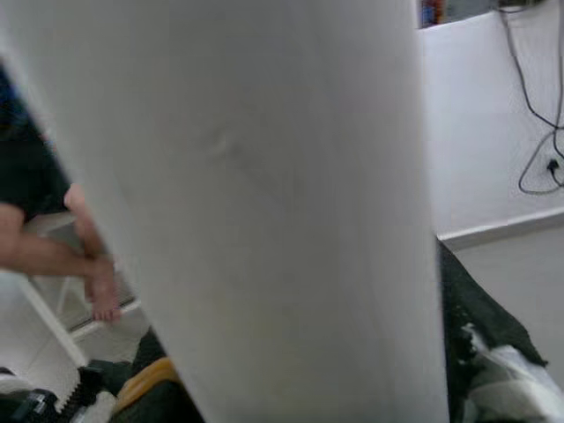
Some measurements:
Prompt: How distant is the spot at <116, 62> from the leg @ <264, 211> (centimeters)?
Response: 3.0

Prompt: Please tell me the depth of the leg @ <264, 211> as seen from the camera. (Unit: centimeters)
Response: 5.6

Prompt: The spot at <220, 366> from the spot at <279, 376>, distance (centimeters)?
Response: 1.2

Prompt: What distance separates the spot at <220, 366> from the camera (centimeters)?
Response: 7.1

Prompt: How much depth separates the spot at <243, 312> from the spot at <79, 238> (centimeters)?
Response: 84.3

